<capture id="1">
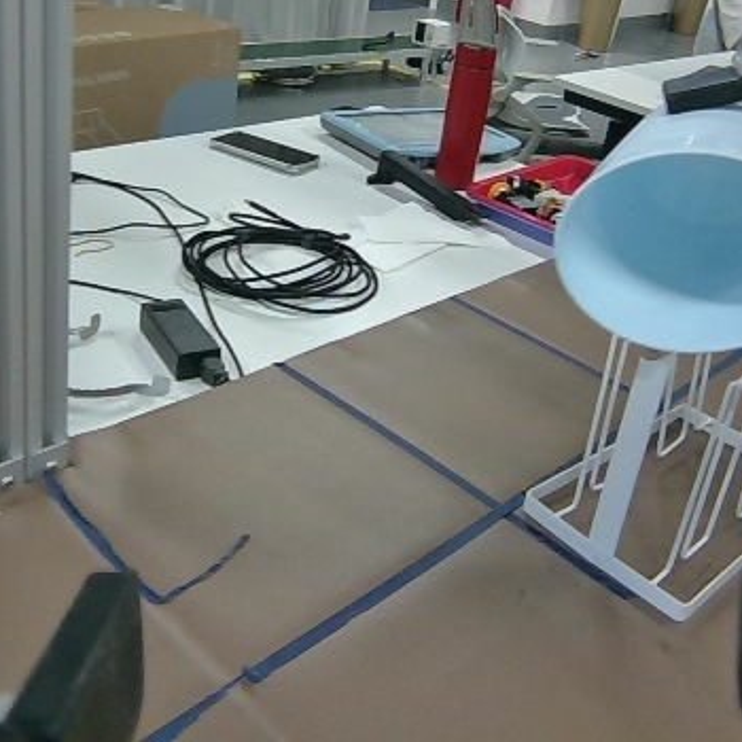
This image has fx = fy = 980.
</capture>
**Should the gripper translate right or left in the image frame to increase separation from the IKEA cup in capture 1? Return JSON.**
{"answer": "left"}

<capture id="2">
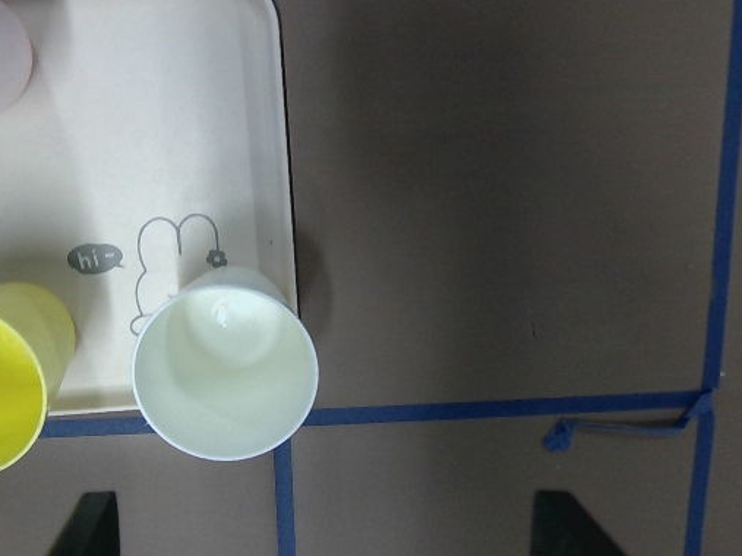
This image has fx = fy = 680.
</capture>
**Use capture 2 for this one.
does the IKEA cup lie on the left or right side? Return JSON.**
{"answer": "left"}

